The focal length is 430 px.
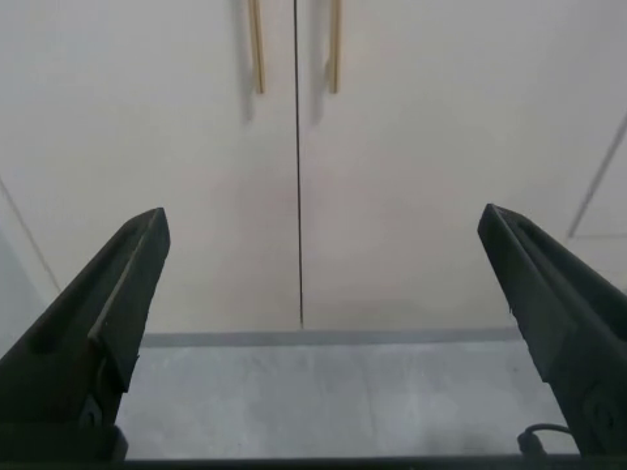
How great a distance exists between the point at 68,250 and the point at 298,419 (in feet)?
1.670

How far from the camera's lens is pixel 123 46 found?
0.457m

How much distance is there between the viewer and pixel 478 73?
0.496m

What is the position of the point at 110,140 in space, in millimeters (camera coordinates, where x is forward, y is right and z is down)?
(530, -259, -121)

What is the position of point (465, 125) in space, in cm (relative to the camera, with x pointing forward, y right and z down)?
(53.9, 18.8, -13.6)

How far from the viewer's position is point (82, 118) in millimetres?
509

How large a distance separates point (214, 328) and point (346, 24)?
1.848 ft

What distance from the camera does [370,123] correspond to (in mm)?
531

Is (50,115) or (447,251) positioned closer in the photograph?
(50,115)

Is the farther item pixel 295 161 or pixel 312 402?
pixel 312 402

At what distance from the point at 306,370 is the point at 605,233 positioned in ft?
1.922

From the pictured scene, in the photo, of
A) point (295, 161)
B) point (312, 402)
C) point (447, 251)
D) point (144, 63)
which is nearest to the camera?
point (144, 63)

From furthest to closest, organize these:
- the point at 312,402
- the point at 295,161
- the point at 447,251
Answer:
1. the point at 312,402
2. the point at 447,251
3. the point at 295,161

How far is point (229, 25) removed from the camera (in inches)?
17.65

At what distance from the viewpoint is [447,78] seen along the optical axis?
1.635 ft

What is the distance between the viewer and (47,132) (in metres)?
0.520

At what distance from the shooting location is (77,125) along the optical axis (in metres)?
0.515

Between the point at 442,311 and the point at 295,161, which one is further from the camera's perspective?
the point at 442,311

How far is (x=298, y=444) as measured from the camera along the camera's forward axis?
2.523ft

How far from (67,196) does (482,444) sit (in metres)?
0.803

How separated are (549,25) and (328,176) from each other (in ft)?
0.978

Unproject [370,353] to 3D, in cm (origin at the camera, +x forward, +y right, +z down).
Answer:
(91.4, 12.0, 25.3)

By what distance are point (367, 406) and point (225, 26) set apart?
697 millimetres
